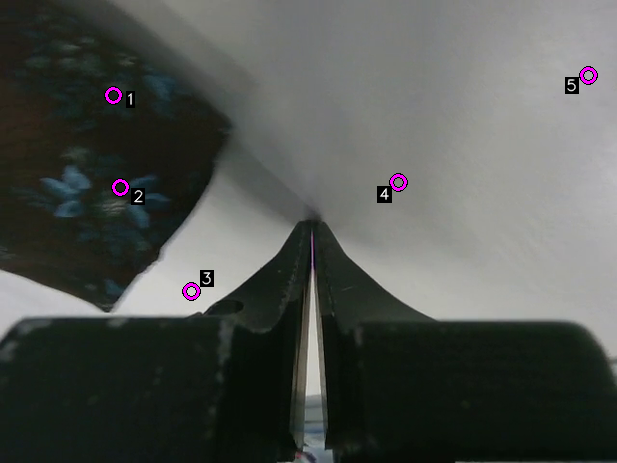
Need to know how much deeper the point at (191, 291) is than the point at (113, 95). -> 8.9cm.
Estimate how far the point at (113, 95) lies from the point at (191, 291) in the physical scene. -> 12.2cm.
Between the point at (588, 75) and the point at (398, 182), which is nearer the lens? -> The point at (588, 75).
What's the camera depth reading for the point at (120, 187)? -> 13.4cm.
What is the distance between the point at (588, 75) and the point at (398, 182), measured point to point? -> 6.1cm.
